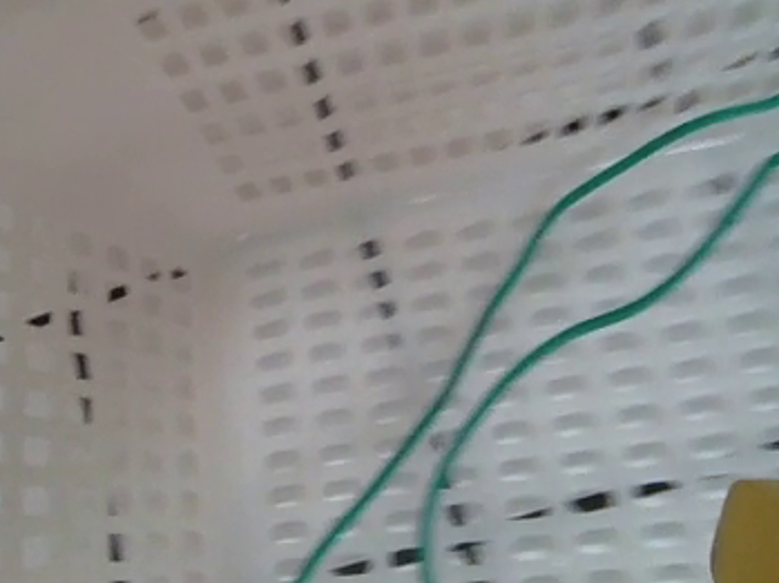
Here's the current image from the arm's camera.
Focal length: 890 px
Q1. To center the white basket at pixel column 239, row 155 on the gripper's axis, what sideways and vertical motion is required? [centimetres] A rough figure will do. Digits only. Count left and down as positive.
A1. 1, 3

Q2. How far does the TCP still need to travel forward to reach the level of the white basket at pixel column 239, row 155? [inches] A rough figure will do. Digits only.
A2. 6

